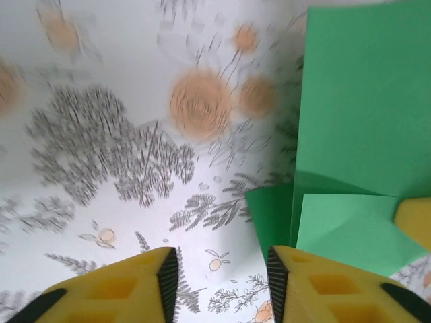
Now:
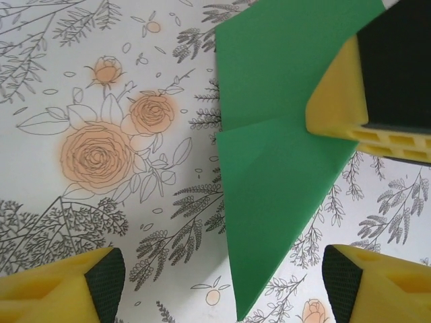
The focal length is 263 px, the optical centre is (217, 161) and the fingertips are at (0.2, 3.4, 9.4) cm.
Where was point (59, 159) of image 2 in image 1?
[174, 88]
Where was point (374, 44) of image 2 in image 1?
out of view
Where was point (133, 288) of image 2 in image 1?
[169, 227]
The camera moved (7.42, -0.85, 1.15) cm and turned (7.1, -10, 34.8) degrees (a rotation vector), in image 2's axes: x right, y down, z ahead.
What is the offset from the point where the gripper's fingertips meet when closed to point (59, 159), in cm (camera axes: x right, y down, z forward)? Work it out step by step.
Same point in image 1: (174, 88)
Lens distortion: small
Corrected for the turn = (174, 88) rotated by (-7.1, 10, -34.8) degrees = (195, 144)
Shift in x = 195 - 59 = 136 px
Pixels from centre = 195 - 217 = -22 px
Depth = (focal length * move right - pixels from centre * move ahead) / shift = (263 * 7.42 - (-22) * 1.15) / 136 = (1951.46 - (-25.3)) / 136 = 1976.76 / 136 = 14.5 cm
Right of the camera ≈ -8.8 cm
Down from the camera ≈ -0.2 cm
Offset = (right, down, depth) - fingertips = (-8.8, -0.2, 14.5) - (0.2, 3.4, 9.4) = (-9.0, -3.6, 5.1) cm
Between the fingers? no
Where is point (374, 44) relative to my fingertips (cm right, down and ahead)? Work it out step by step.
Same point in image 1: out of view, so can't triangulate
Depth by eye ≈ 8.7 cm
Right of the camera = (x - centre x) * depth / focal length = (374 - 217) * 8.7 / 263 = 5.2 cm
Down from the camera = (y - centre y) * depth / focal length = (44 - 161) * 8.7 / 263 = -3.9 cm
Offset = (right, down, depth) - fingertips = (5.2, -3.9, 8.7) - (0.2, 3.4, 9.4) = (5.0, -7.3, -0.7) cm
Between the fingers? no
